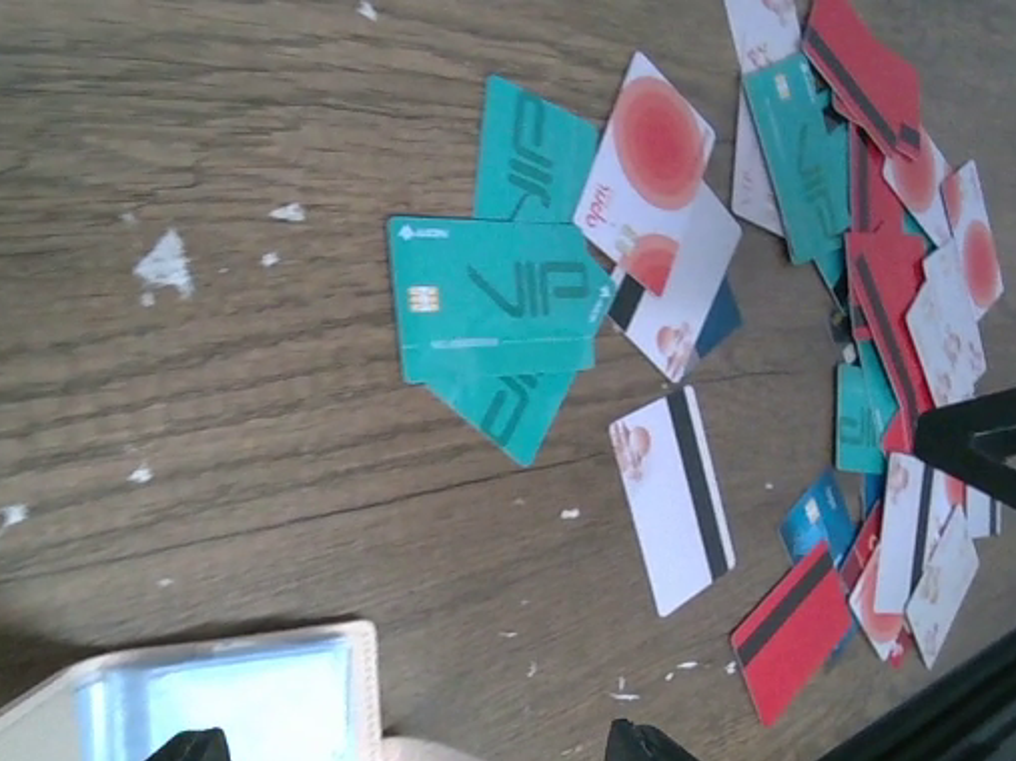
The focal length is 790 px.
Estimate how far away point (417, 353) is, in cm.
26.0
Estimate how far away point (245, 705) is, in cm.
21.4
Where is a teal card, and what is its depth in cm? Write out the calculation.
Location: (804, 155)
Opposite edges: (781, 60), (833, 248)
Span in the image = √((833 - 781)² + (248 - 60)²) = 195 px
Actual span ≈ 9.2 cm
Distance from the camera = focal length · actual span / span in the image = 790 · 9.2 / 195 = 37.3 cm
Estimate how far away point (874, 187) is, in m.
0.411
